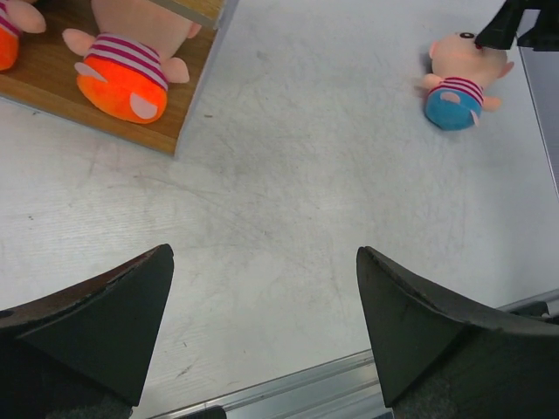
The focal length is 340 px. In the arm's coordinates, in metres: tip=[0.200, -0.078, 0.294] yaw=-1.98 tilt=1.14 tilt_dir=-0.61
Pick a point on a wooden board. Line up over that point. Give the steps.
Wooden board: at (41, 80)
Going straight down, the gripper lands at: (185, 273)
Offset right in the picture ~ -0.168 m
Offset up in the picture ~ 0.202 m
Picture right, in the arm's axes = (cos(yaw), sin(yaw)) = (cos(-1.98), sin(-1.98)) = (-0.398, -0.917)
Picture up, in the arm's axes = (-sin(yaw), cos(yaw)) = (0.917, -0.398)
Move = offset right * picture right + offset up * picture up = -0.168 * (-0.398, -0.917) + 0.202 * (0.917, -0.398) = (0.252, 0.074) m
Goal = tip + move = (0.200, -0.078) + (0.252, 0.074) = (0.452, -0.004) m
Distance to move = sqrt(0.252**2 + 0.074**2) = 0.263 m
Lined up before the move (within 0.02 m)? 0.263 >= 0.02, so no
